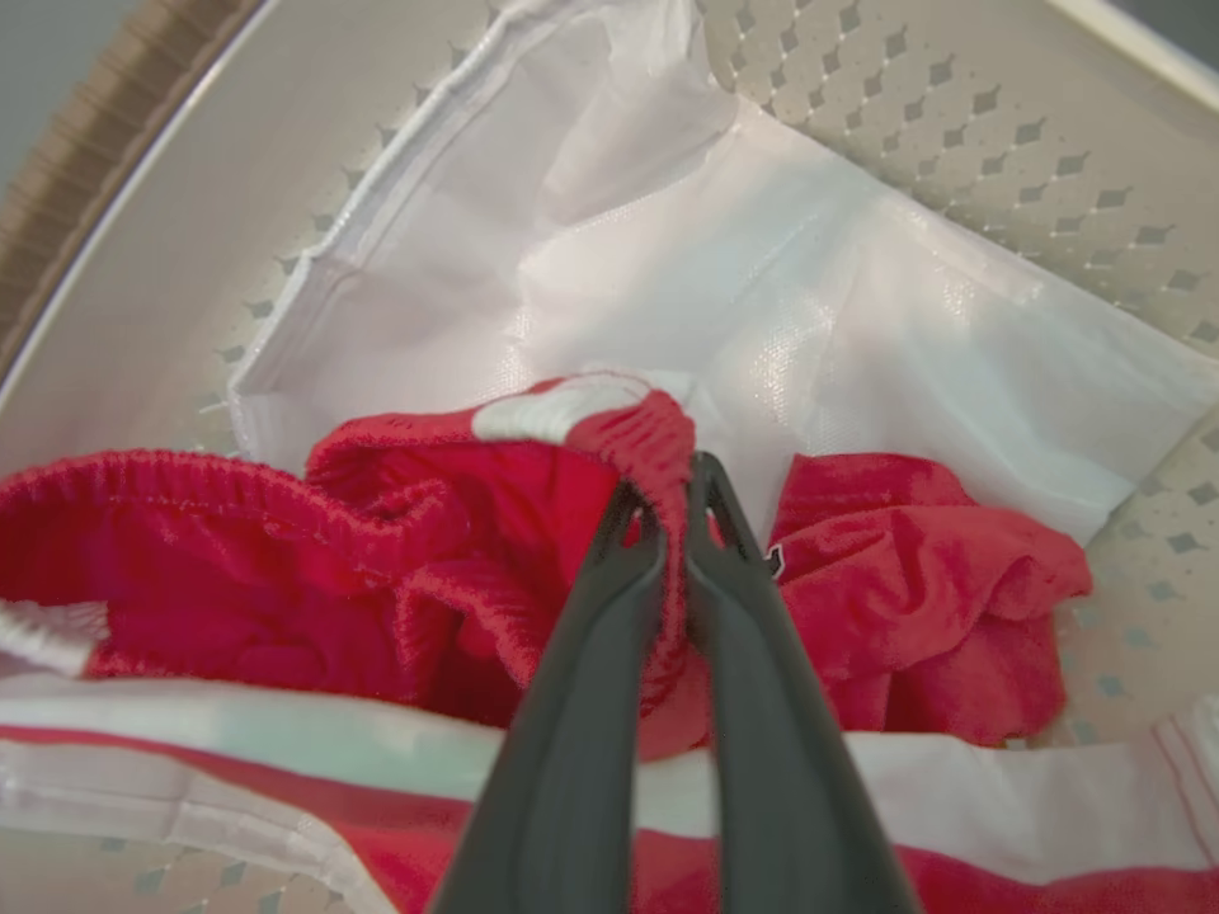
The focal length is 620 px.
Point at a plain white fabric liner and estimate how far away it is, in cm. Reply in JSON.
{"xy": [597, 220], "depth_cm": 23.5}
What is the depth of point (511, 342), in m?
0.240
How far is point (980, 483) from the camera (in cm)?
19.0
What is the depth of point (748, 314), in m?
0.224
